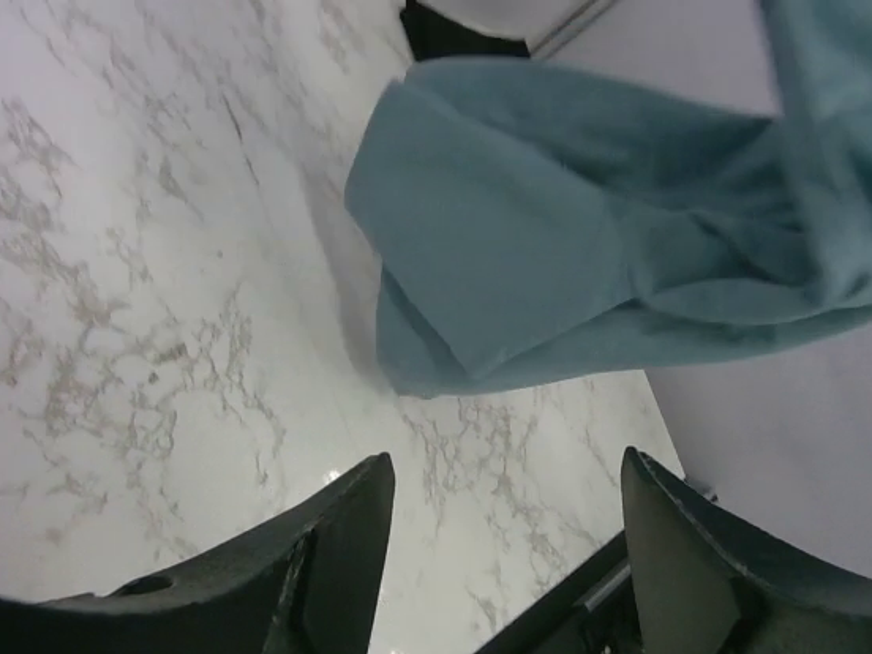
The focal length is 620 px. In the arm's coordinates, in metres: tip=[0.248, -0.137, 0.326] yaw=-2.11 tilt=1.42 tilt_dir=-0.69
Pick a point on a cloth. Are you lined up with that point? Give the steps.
Cloth: pixel (566, 221)
Going straight down, the gripper lands at: (118, 600)
Error right in the image: about 0.128 m
Error up in the image: about 0.206 m
Image right, in the arm's axes = (cos(yaw), sin(yaw)) = (cos(-2.11), sin(-2.11)) = (-0.513, -0.858)
Image up, in the arm's axes = (-sin(yaw), cos(yaw)) = (0.858, -0.513)
Move = error right * image right + error up * image up = 0.128 * (-0.513, -0.858) + 0.206 * (0.858, -0.513) = (0.111, -0.216) m
New position = tip + move = (0.248, -0.137) + (0.111, -0.216) = (0.359, -0.353) m
Distance to move = sqrt(0.111^2 + (-0.216)^2) = 0.243 m
Lined up (within 0.02 m)? 0.243 >= 0.02, so no
